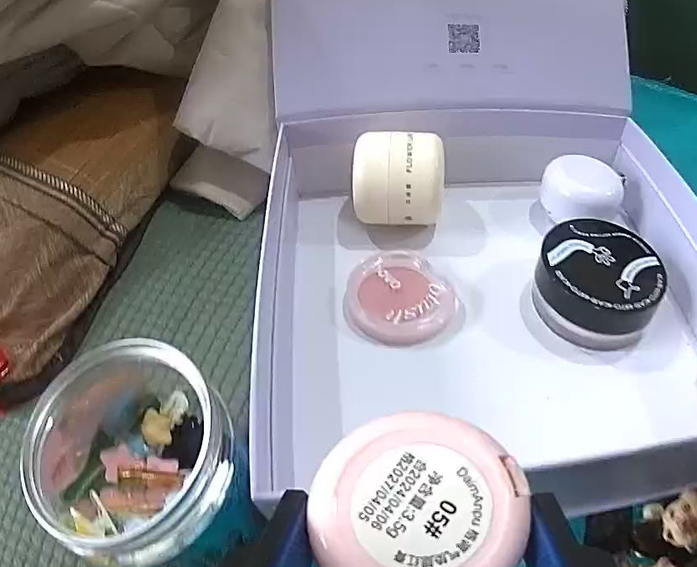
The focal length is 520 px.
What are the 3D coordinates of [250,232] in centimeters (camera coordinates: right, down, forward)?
(-6.0, -3.2, 31.2)

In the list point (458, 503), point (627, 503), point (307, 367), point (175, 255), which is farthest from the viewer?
point (175, 255)

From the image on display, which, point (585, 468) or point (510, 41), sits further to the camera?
point (510, 41)

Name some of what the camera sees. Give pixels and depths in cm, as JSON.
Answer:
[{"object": "open lilac box", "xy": [303, 365], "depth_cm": 23.4}, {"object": "small white jar", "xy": [583, 189], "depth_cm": 25.9}, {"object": "cream jar", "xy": [399, 178], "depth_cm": 25.8}, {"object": "black jar", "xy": [600, 285], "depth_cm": 21.3}, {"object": "pink blush pot", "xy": [401, 295], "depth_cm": 24.4}, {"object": "pink round compact", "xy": [418, 529], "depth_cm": 9.2}]

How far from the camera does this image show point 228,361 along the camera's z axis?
0.820 feet

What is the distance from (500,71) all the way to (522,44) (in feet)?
0.08

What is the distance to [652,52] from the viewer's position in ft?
1.44

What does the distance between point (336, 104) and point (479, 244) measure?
0.11 meters

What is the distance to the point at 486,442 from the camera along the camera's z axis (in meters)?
0.10

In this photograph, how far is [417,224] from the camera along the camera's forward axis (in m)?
0.28

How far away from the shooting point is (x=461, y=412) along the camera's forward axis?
0.21 m

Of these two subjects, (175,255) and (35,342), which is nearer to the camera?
(35,342)

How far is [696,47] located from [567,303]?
42.2cm

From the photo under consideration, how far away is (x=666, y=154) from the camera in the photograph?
1.140 feet

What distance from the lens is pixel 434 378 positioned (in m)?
0.22

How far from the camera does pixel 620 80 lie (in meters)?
0.27

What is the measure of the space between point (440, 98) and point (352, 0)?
0.08 metres

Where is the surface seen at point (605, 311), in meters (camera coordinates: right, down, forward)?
(0.112, 0.010, 0.205)
